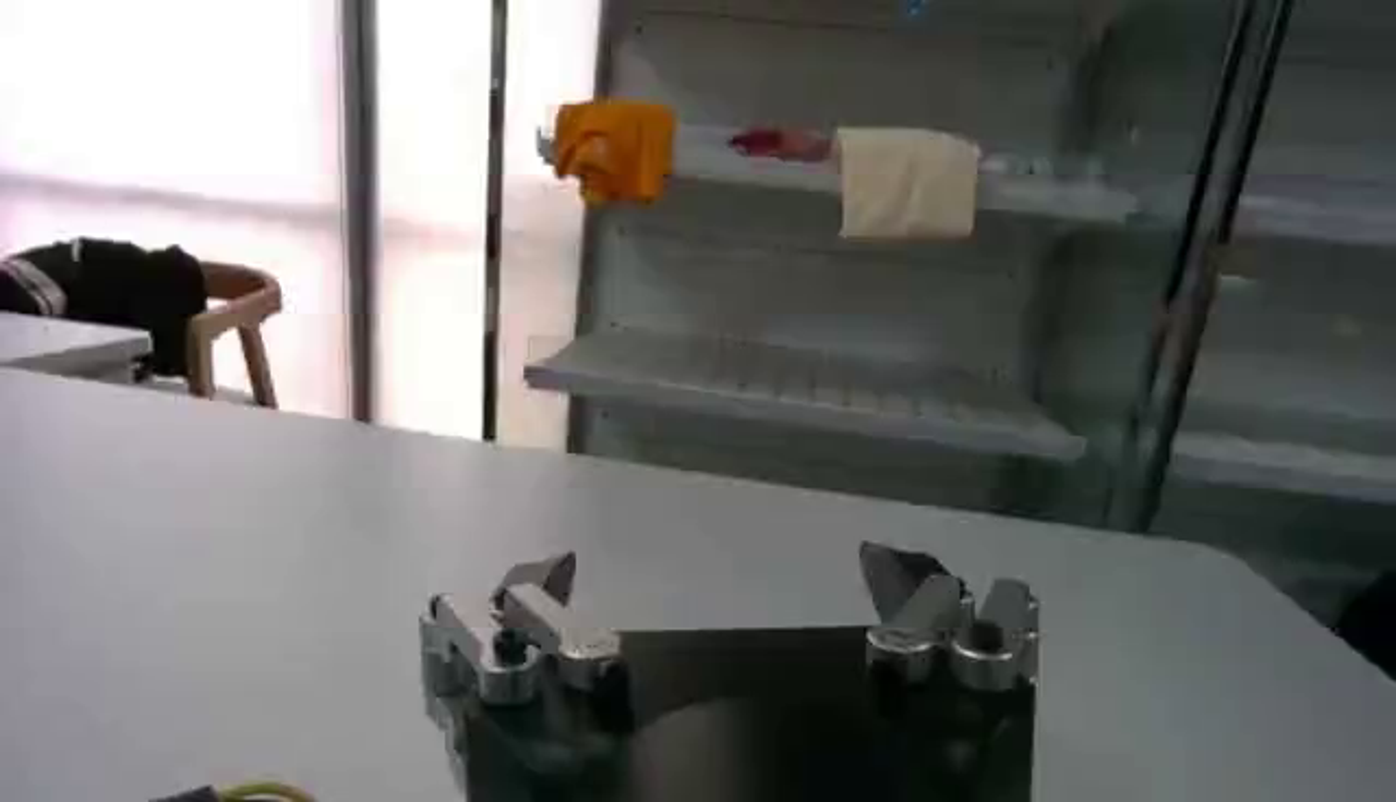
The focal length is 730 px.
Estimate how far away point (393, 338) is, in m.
1.905
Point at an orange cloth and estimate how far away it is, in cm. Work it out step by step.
Location: (614, 147)
Opposite edges: (555, 151), (672, 151)
Size in pixels = 672 - 555 = 117 px
Actual size: about 18.5 cm
Depth = focal length * actual size / size in pixels = 730 * 18.5 / 117 = 115.4 cm
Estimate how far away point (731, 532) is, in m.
0.525
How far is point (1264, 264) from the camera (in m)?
1.312
